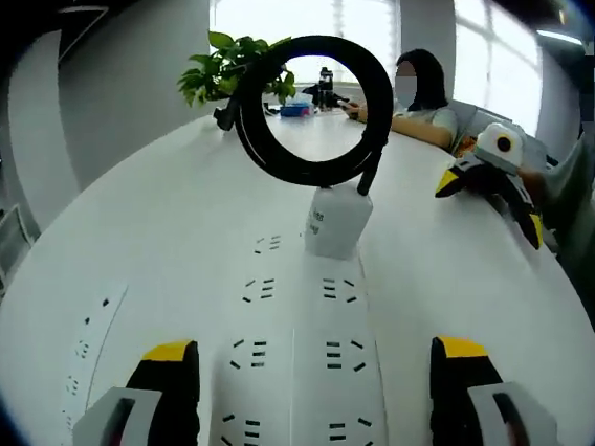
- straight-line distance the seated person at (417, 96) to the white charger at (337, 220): 84.2 cm
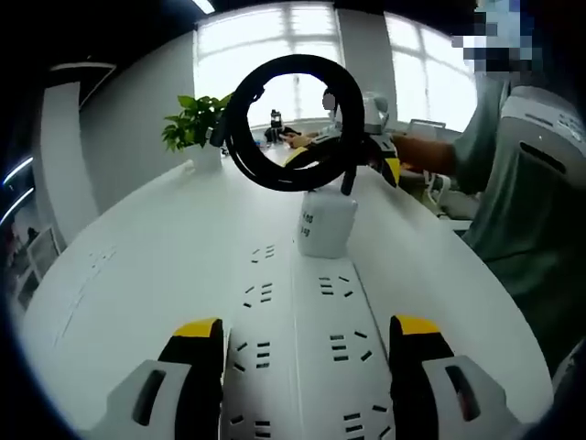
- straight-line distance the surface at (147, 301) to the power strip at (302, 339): 17.7 cm
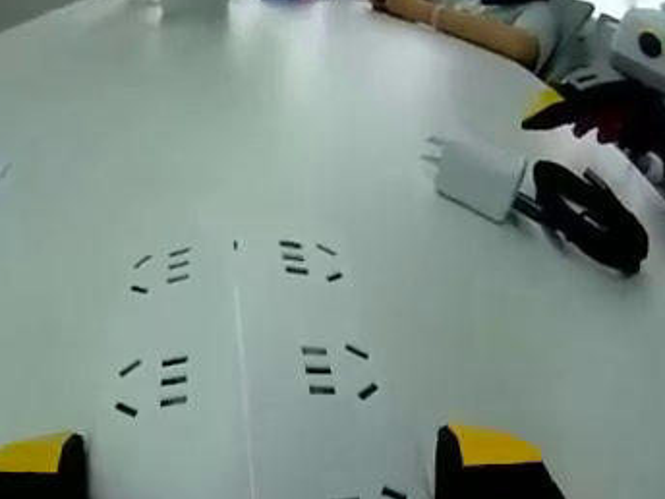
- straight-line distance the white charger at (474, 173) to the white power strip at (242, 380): 17.4 cm
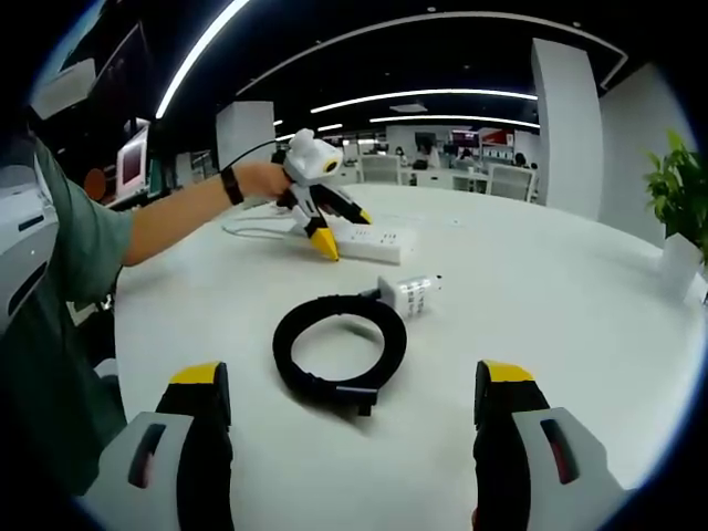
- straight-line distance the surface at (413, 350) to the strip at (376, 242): 18.0 cm
